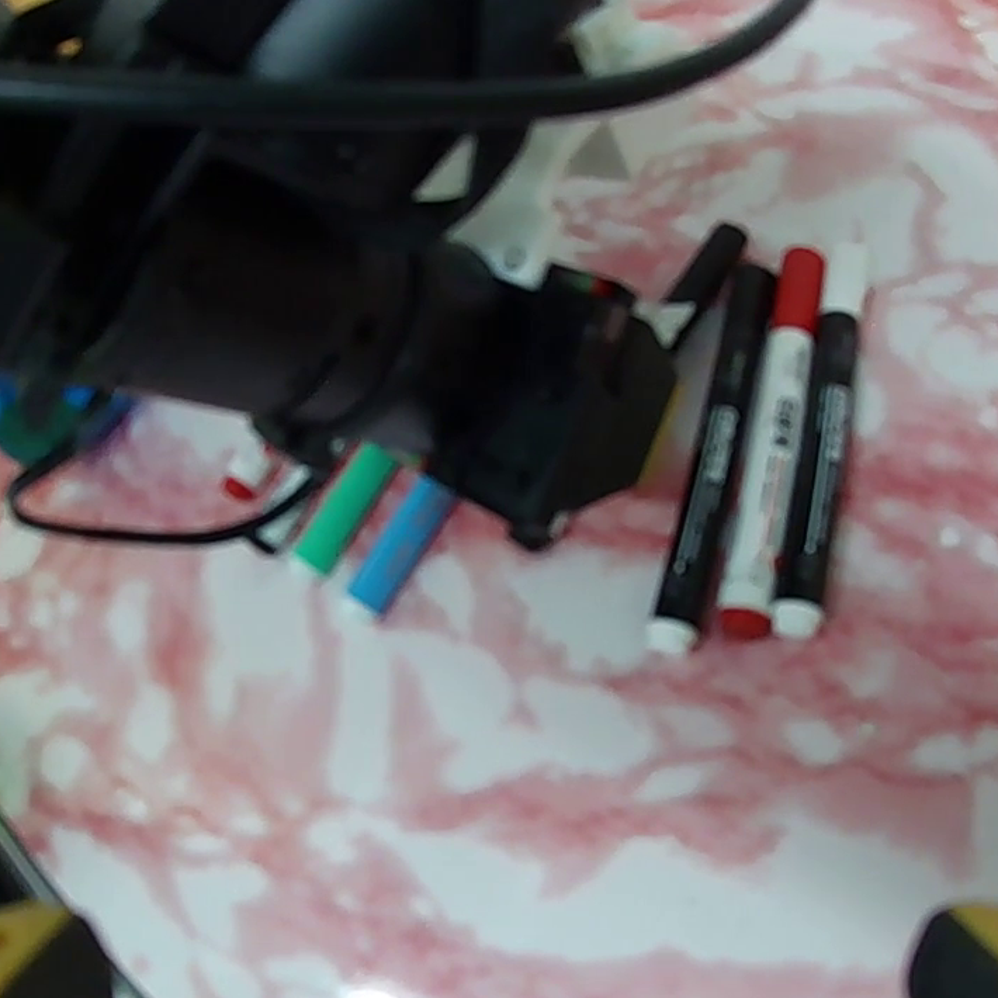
Query: If this shot were printed on clear film and looked at from the back, would the red cap at column 800, row 276 appear on the right or left of the blue pen at column 381, row 569?
Result: left
Query: Which would be the incorrect pick if the instruction was 'take the one on the left in this view', the black plastic marker pen at column 688, row 579 or the blue pen at column 381, row 569?
Result: the black plastic marker pen
Query: To extend this photo's scene beyond the gripper, continuing away from the red cap at column 800, row 276, should I add canvas on the left or right edge?
Result: left
Query: Which side of the image centre is crowded by the black plastic marker pen at column 688, row 579, right or left?
Result: right
